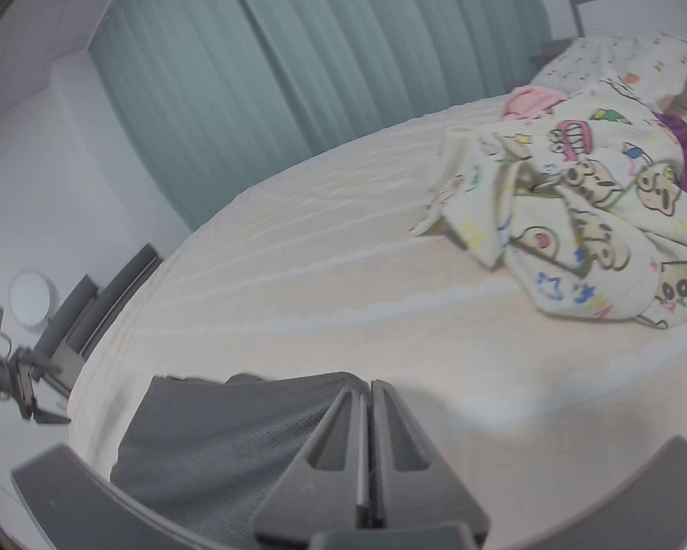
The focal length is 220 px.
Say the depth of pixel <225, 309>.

27.8 centimeters

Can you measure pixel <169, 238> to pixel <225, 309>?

236.7 centimeters

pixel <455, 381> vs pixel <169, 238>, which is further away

Pixel <169, 238>

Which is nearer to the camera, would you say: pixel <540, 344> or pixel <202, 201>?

Pixel <540, 344>

